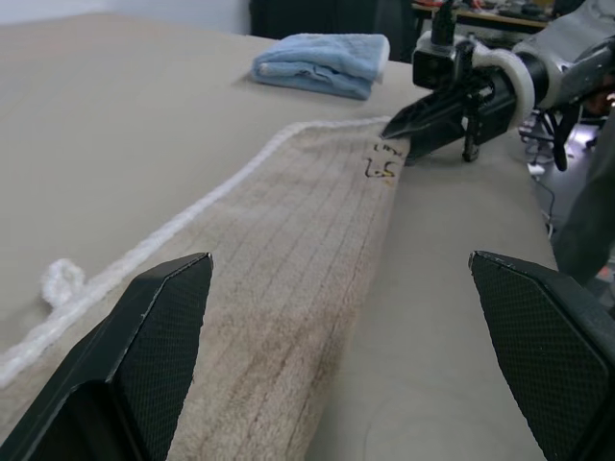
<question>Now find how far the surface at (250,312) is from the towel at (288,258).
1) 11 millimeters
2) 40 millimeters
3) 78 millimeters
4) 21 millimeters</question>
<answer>2</answer>
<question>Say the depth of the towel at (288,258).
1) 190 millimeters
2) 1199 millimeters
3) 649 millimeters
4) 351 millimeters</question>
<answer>1</answer>
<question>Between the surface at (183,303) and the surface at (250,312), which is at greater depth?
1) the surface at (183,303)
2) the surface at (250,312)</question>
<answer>2</answer>
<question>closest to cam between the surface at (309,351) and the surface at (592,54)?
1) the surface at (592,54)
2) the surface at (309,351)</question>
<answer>2</answer>
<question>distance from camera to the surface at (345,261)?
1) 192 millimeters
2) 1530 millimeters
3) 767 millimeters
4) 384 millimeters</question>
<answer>1</answer>
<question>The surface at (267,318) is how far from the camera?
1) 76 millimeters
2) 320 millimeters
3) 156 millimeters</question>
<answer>3</answer>
